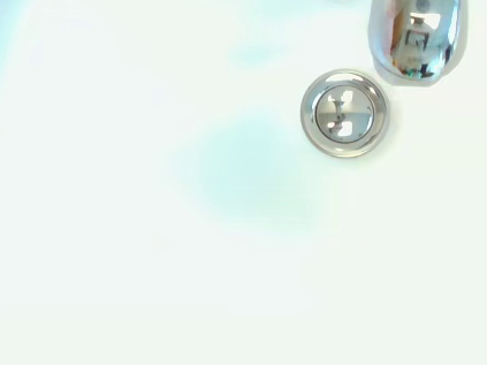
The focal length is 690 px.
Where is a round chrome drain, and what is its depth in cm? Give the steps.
Position in the image: (343, 106)
Endpoints: (344, 70), (344, 157)
Apparent span = 157 - 70 = 87 px
Physical span ≈ 6.1 cm
Distance from the camera = focal length · physical span / apparent span = 690 · 6.1 / 87 = 48.4 cm
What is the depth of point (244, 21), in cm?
49.1
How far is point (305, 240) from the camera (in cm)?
47.5
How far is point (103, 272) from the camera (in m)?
0.48
